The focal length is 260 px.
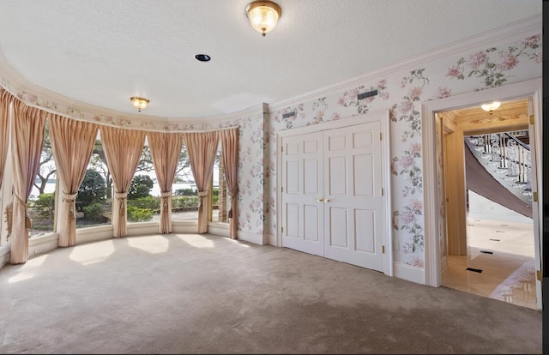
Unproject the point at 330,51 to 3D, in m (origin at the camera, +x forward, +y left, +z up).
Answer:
(2.95, -0.63, 1.42)

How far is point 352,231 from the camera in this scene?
12.2 feet

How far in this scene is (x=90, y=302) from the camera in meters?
2.54

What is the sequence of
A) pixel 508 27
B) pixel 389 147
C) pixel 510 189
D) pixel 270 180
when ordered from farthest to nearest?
1. pixel 510 189
2. pixel 270 180
3. pixel 389 147
4. pixel 508 27

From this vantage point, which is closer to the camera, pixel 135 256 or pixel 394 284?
pixel 394 284

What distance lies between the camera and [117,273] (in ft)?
10.9

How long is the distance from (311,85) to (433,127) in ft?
5.78

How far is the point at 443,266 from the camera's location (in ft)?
11.7

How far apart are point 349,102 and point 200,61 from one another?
210 centimetres

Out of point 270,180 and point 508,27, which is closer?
point 508,27

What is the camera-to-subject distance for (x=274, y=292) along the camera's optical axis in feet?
9.06

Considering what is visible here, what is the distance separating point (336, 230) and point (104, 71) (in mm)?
3858

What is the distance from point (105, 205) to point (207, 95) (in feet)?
10.7

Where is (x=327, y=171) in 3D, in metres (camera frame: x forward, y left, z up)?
(4.04, -0.81, 0.10)

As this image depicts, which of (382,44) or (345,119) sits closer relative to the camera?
(382,44)

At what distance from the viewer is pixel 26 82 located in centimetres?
378

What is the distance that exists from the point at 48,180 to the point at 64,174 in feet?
0.92

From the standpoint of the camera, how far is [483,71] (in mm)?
2703

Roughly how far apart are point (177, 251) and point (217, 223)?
60.9 inches

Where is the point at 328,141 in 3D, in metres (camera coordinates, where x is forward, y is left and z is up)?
(4.03, -0.82, 0.55)

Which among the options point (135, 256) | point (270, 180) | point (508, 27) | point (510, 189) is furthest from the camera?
point (510, 189)

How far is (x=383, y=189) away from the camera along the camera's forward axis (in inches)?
134

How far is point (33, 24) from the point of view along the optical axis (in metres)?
2.44
